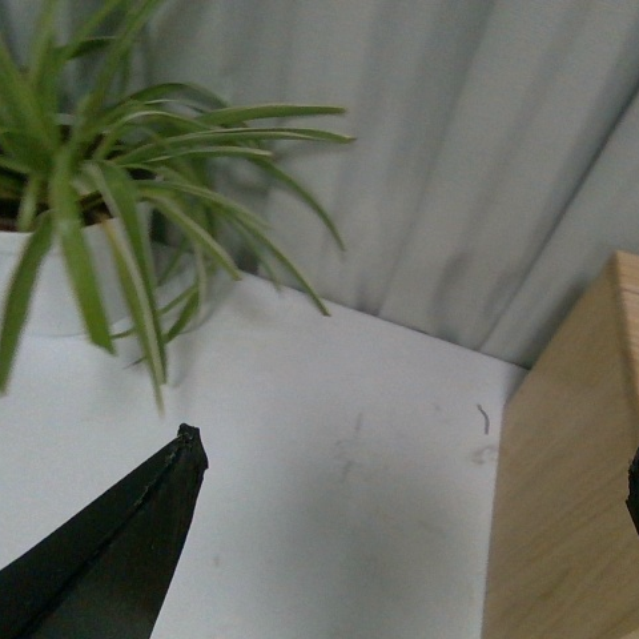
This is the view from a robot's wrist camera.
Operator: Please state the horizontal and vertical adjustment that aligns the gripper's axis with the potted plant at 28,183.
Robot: left by 26.9 centimetres; down by 3.9 centimetres
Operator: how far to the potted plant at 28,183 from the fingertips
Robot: 43.4 centimetres
